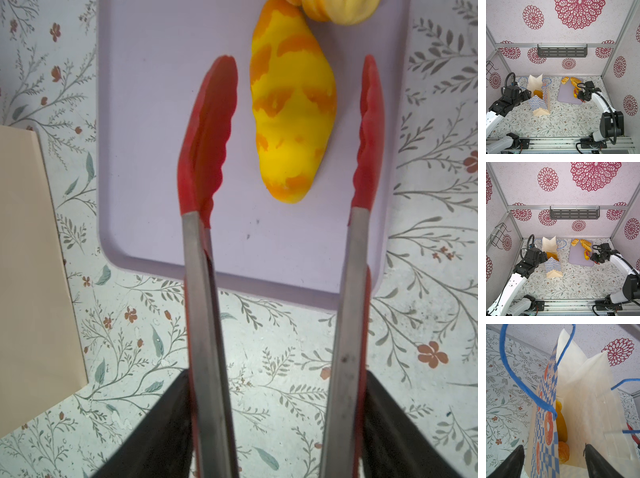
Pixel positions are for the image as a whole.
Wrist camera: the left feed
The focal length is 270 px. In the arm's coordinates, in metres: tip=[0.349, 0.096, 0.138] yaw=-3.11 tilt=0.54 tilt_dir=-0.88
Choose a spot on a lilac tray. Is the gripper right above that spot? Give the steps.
Lilac tray: at (153, 165)
Going straight down, the gripper lands at: (326, 295)
Offset right in the image: about -0.163 m
Offset up in the image: about 0.101 m
Image right, in the arm's axes = (cos(yaw), sin(yaw)) = (cos(-3.11), sin(-3.11)) = (-1.000, -0.032)
Image up, in the arm's axes = (-sin(yaw), cos(yaw)) = (0.032, -1.000)
Move = offset right * image right + offset up * image up = -0.163 * (-1.000, -0.032) + 0.101 * (0.032, -1.000) = (0.166, -0.096) m
Goal = tip + move = (0.349, 0.096) + (0.166, -0.096) = (0.515, 0.000) m
Distance to move = sqrt(0.166^2 + (-0.096)^2) = 0.192 m
Lined up (within 0.02 m)? 0.192 >= 0.02, so no
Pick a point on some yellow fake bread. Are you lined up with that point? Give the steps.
Yellow fake bread: at (292, 112)
Going straight down, the gripper lands at: (326, 295)
Offset right in the image: about -0.016 m
Offset up in the image: about 0.119 m
Image right, in the arm's axes = (cos(yaw), sin(yaw)) = (cos(-3.11), sin(-3.11)) = (-1.000, -0.032)
Image up, in the arm's axes = (-sin(yaw), cos(yaw)) = (0.032, -1.000)
Move = offset right * image right + offset up * image up = -0.016 * (-1.000, -0.032) + 0.119 * (0.032, -1.000) = (0.020, -0.118) m
Goal = tip + move = (0.349, 0.096) + (0.020, -0.118) = (0.369, -0.022) m
Distance to move = sqrt(0.020^2 + (-0.118)^2) = 0.120 m
Lined up (within 0.02 m)? 0.120 >= 0.02, so no
